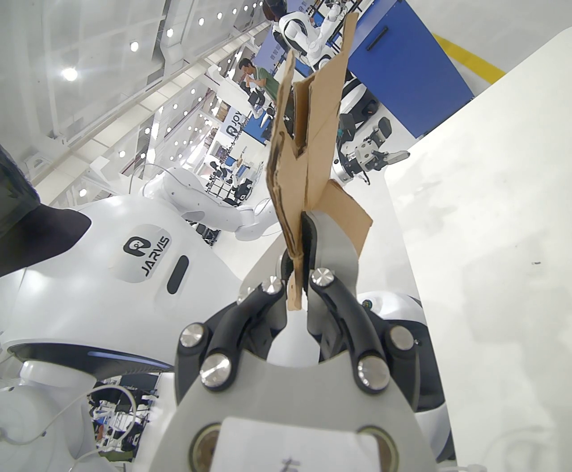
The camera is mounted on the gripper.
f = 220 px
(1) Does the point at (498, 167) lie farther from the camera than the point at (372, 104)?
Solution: nope
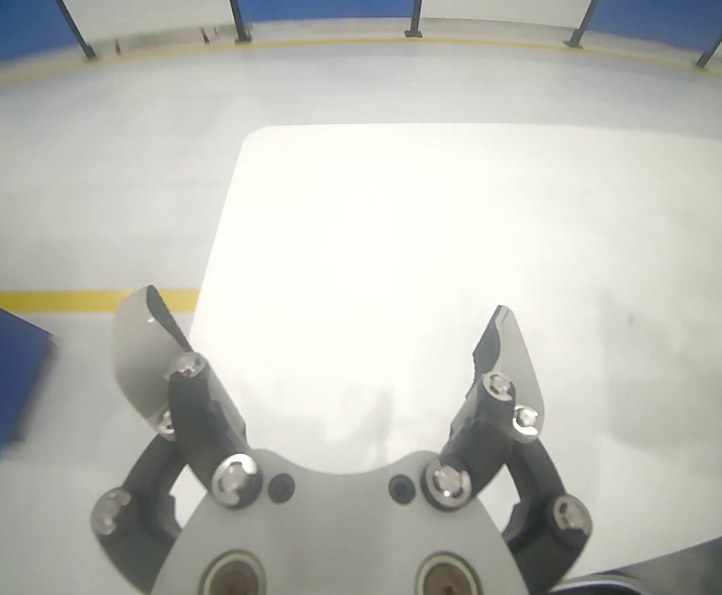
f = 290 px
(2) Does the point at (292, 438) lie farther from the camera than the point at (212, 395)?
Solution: yep
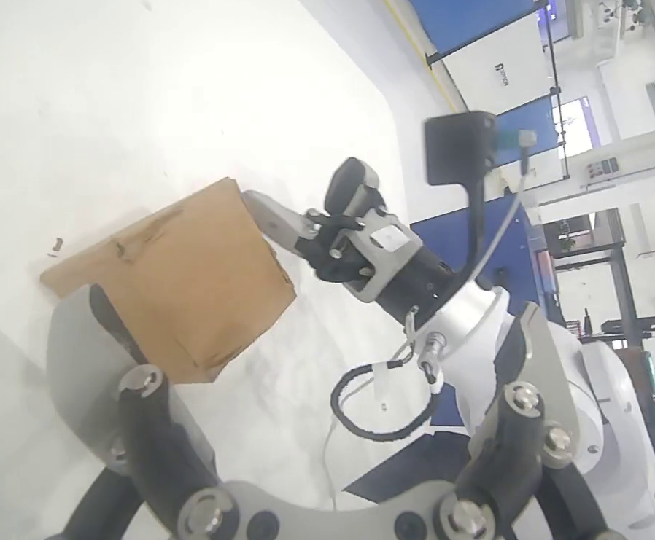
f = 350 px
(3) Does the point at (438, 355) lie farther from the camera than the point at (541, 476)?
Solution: yep
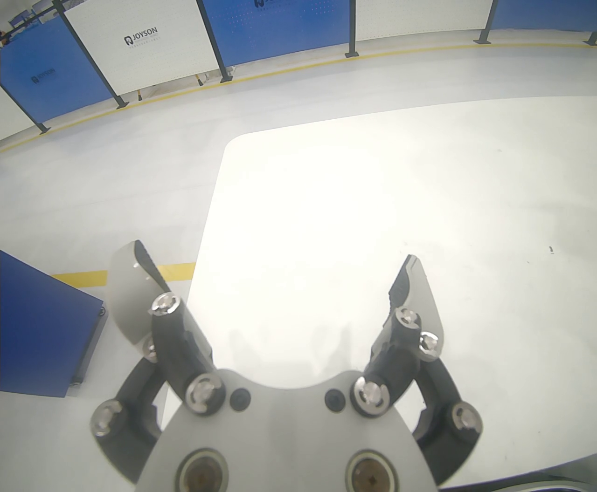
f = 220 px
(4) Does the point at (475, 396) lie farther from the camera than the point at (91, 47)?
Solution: nope
